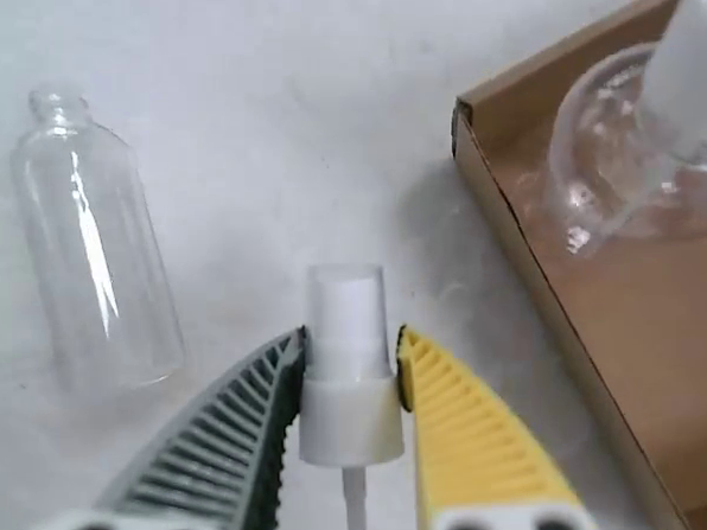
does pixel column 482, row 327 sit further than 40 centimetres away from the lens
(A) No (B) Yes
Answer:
(A) No
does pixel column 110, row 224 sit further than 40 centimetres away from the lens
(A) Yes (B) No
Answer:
(B) No
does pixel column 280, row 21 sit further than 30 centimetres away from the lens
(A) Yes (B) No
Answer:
(B) No
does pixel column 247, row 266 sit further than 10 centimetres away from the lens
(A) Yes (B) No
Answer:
(A) Yes
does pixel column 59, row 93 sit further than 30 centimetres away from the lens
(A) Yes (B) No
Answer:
(B) No
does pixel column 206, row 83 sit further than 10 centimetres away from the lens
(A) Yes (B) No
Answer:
(A) Yes
